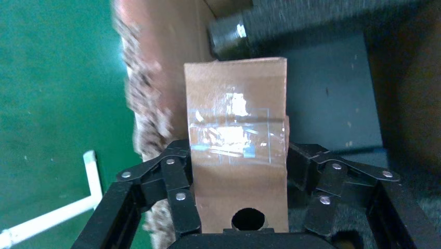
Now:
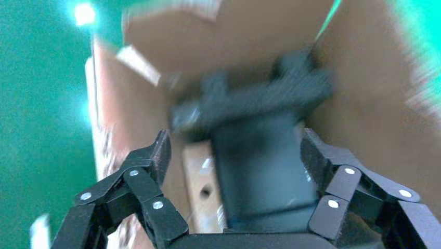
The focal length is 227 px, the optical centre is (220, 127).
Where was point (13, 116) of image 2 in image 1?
[36, 30]
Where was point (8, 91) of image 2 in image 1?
out of view
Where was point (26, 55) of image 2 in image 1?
out of view
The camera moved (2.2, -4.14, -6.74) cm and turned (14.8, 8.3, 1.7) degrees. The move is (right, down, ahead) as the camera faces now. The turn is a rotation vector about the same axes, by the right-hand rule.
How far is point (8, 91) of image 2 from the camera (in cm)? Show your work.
In image 1: out of view, so can't triangulate
Depth by eye ≈ 46.2 cm
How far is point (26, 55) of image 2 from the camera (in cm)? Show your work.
In image 1: out of view, so can't triangulate
Depth by eye ≈ 46.5 cm
